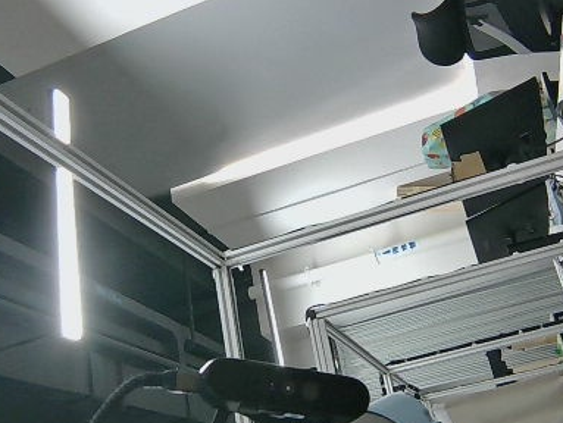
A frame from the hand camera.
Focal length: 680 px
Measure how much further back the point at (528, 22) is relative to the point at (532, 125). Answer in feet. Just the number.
2.4

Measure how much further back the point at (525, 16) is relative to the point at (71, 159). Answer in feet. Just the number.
6.0

